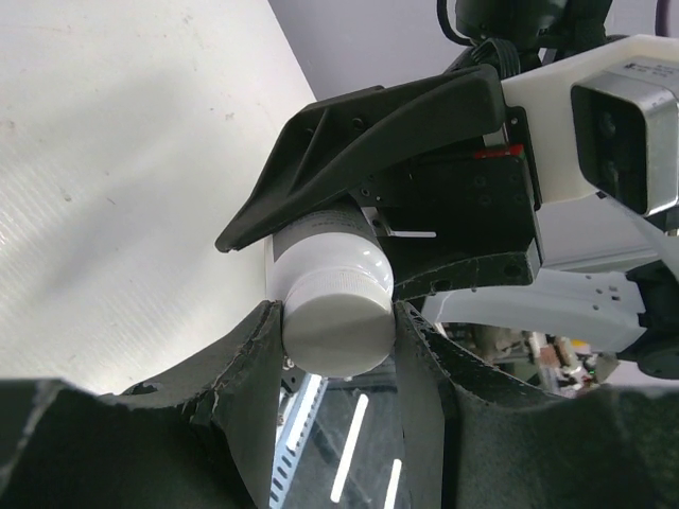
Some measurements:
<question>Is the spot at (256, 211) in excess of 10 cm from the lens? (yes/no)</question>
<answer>yes</answer>
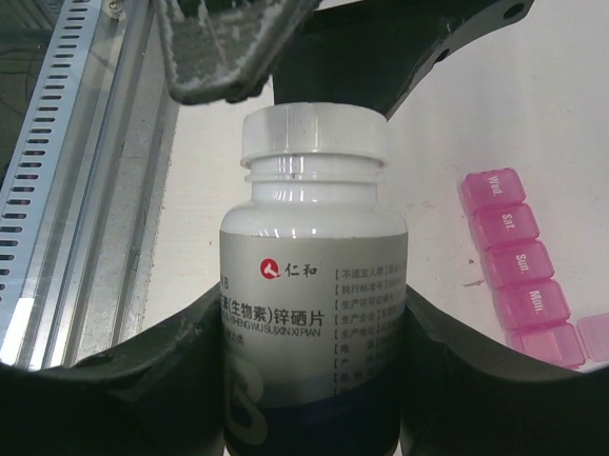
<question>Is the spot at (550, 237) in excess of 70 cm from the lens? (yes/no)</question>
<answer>no</answer>
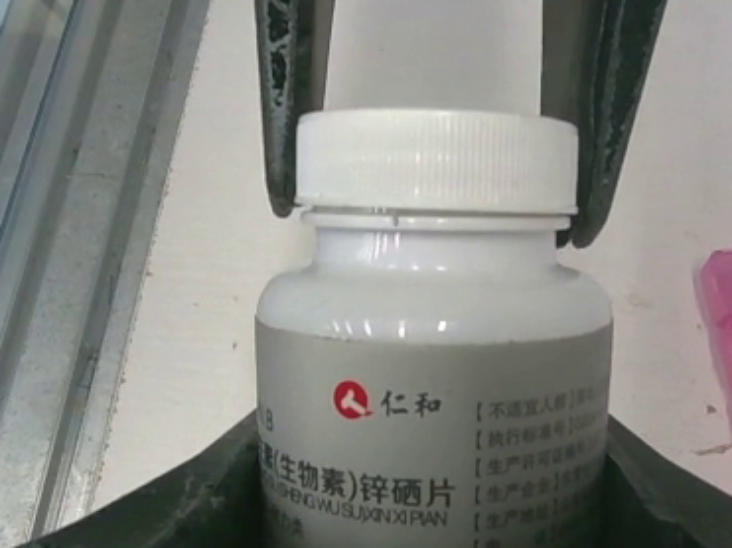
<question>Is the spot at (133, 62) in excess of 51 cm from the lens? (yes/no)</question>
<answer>no</answer>
